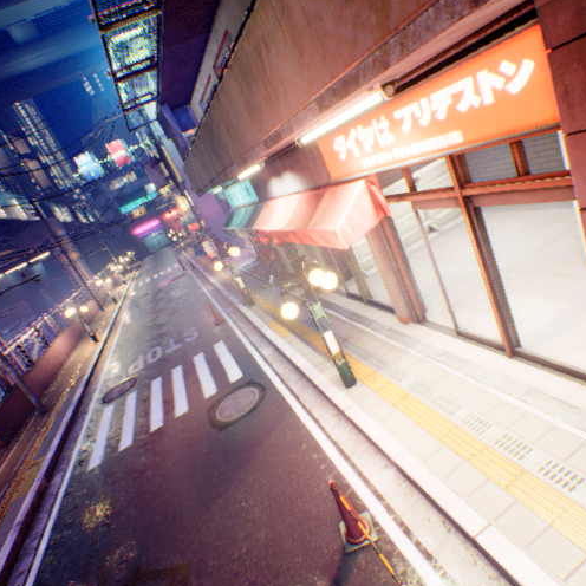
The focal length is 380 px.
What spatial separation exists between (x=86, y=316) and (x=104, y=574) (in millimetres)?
23429

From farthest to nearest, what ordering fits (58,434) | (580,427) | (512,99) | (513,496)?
(58,434) > (580,427) > (513,496) > (512,99)

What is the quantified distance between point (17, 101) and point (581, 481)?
6088 centimetres

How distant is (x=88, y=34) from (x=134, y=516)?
4978 cm

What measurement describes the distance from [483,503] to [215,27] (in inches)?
391

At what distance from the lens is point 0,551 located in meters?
6.91

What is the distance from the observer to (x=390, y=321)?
325 inches

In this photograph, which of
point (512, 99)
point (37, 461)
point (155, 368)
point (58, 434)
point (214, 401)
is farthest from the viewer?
point (155, 368)

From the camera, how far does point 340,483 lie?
17.3 ft

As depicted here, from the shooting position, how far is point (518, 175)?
413 cm

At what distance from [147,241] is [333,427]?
75.5m

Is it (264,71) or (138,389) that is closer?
(264,71)

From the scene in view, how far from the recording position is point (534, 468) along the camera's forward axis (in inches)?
161

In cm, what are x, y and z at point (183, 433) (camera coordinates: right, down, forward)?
(-239, 305, 826)

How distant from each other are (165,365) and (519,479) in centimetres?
1085

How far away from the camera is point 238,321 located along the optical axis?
13.4 m

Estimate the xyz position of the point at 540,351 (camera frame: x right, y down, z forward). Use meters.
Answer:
(3.60, 0.85, 5.57)

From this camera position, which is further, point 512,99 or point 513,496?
point 513,496

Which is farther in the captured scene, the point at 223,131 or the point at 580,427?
the point at 223,131

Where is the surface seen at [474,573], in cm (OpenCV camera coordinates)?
(172, 267, 365)

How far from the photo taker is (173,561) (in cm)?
530

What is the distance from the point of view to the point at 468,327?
6838 millimetres

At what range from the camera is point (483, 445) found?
4581mm
